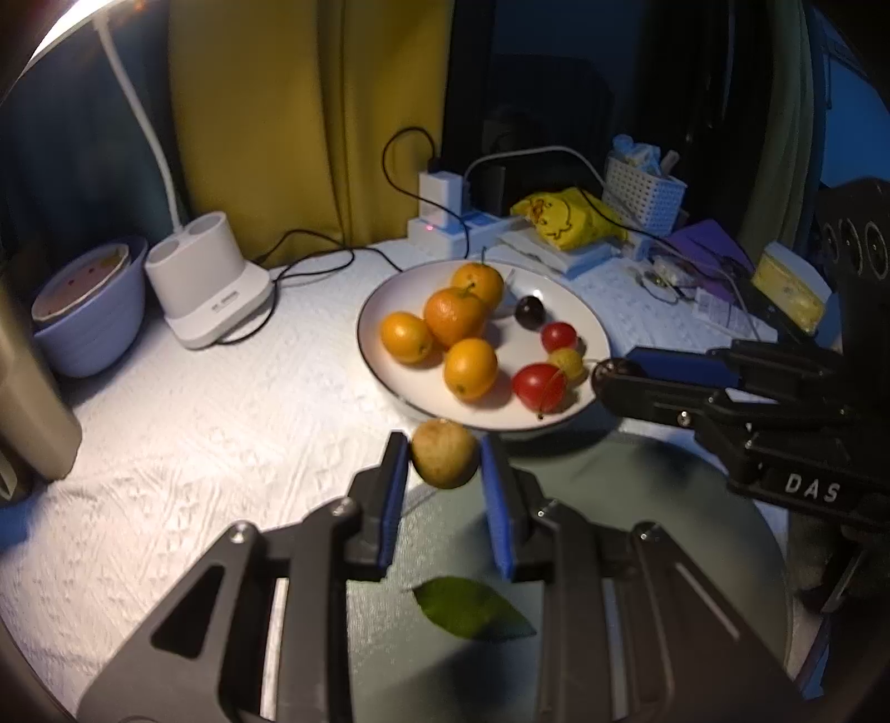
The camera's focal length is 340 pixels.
In the depth comparison of the small brownish-green fruit at (443, 447) and the orange at (471, 362), the closer one is the small brownish-green fruit.
In the depth comparison of the white plate at (418, 387) and the white basket, the closer one is the white plate.
Measured point to point, the white basket at (656, 199) and the small brownish-green fruit at (443, 447) are 18 in apart.
